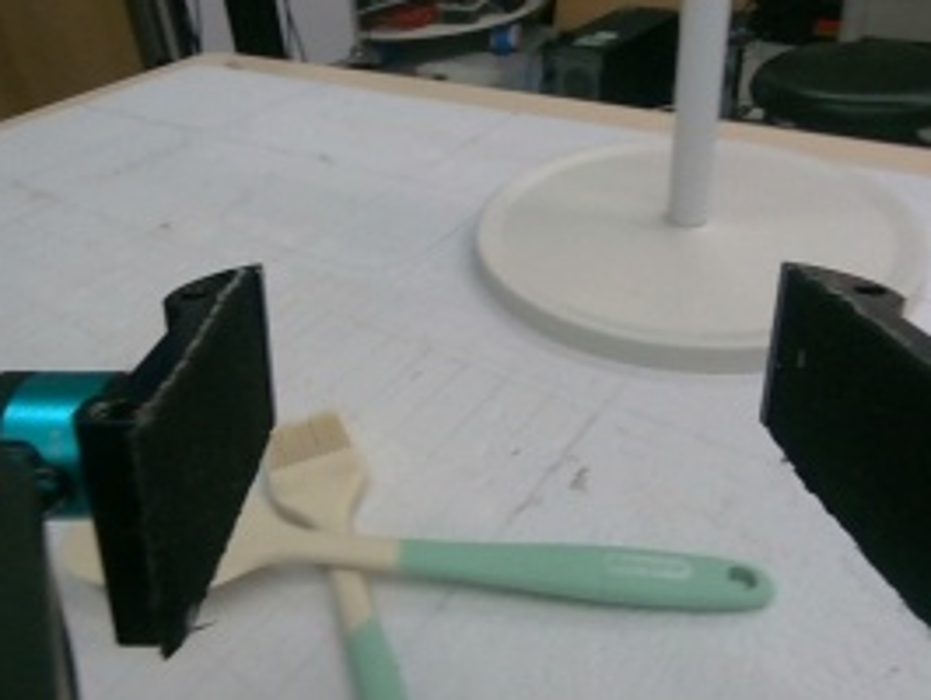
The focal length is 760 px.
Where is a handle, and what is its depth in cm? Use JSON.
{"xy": [579, 572], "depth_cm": 21.4}
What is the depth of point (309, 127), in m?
0.578
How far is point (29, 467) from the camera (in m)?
0.063
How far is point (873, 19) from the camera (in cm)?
179.3
